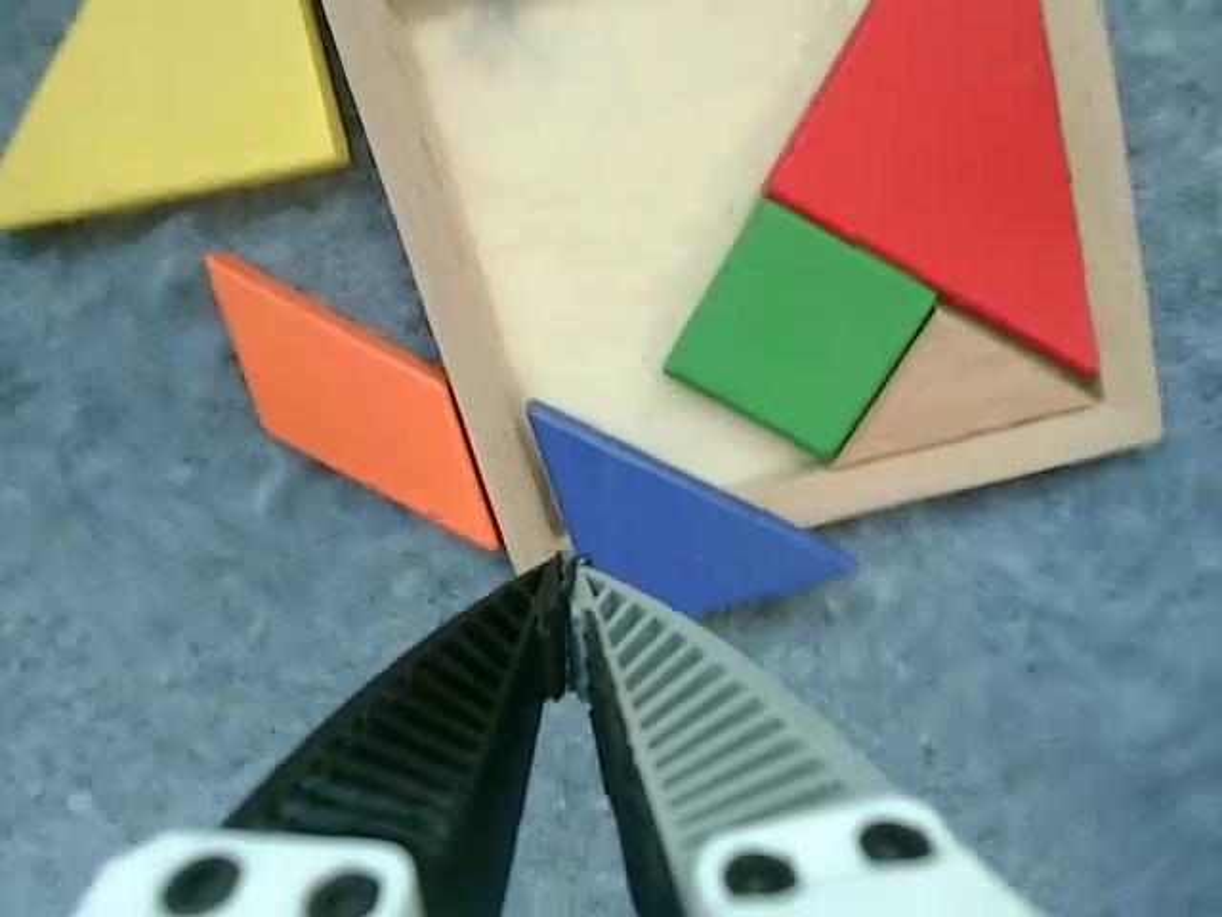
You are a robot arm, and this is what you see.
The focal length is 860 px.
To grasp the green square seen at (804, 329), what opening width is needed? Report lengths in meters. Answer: roughly 0.036 m
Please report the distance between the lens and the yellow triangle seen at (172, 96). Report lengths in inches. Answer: Approximately 5.8 in.
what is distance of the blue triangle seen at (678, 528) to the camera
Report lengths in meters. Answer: Around 0.162 m.
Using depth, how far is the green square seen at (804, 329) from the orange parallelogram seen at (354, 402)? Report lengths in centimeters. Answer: Looks like 8.2 cm.
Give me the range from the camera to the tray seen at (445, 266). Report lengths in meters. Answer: I'd estimate 0.152 m.
